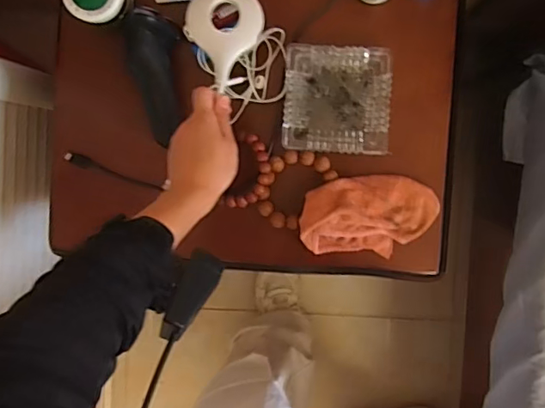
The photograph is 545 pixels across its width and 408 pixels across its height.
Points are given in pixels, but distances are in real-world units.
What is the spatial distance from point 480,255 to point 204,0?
1.989 ft

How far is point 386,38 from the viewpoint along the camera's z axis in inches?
23.26

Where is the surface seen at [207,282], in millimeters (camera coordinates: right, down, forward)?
(-51, 63, 435)

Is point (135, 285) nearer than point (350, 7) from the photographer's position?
Yes

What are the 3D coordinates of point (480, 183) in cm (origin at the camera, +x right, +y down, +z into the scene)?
(35.4, -3.6, 84.7)

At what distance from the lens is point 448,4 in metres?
0.55

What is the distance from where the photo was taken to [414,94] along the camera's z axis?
589mm

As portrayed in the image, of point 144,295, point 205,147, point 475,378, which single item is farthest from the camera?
point 475,378

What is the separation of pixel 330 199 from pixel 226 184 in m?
0.13

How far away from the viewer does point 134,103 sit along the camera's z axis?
61.0cm

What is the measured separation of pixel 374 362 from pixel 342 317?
13.3cm

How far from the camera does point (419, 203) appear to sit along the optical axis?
0.58m

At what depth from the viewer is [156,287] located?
1.274ft

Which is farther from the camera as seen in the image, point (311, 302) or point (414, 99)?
point (311, 302)

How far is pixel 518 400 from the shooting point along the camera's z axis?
23.68 inches

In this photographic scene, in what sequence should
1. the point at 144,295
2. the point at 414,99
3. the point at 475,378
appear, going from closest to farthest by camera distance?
the point at 144,295, the point at 414,99, the point at 475,378

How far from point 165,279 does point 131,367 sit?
846mm

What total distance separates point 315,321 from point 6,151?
684mm

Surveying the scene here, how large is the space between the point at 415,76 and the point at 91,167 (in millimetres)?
396

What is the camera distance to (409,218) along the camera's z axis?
1.911ft

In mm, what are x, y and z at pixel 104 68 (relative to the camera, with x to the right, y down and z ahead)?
(-185, -153, 589)

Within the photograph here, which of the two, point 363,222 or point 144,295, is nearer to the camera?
point 144,295

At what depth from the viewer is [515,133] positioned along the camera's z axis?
0.65 m
